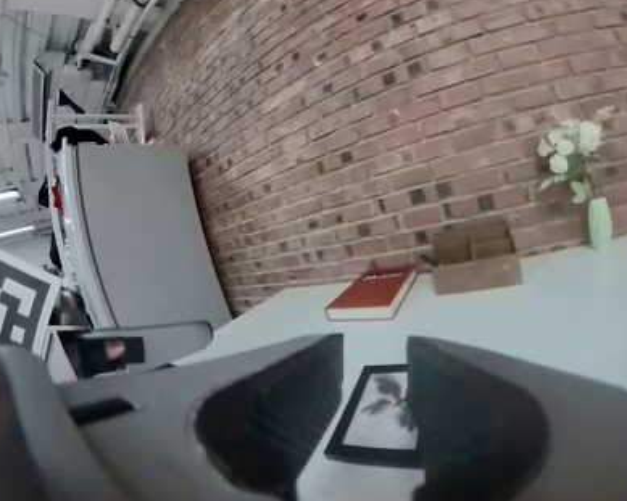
Estimate the real-world distance between the point at 465,210 and the point at 584,153. Answer in inches.
12.5 in

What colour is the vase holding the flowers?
The vase is light green.

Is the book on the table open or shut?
Shut, lying flat.

If I drew a straight line from the grey panel at 155,227 to the wooden organiser box at 474,256, how long would it be, in inches?
45.1 in

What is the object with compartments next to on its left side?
It is next to a red book.

How far off is the wooden organiser box at 474,256 from whoever took this picture, in inches?
17.4 in

how far the red book at 376,293 from the brick wall at 485,52
Answer in inches.
26.7 in

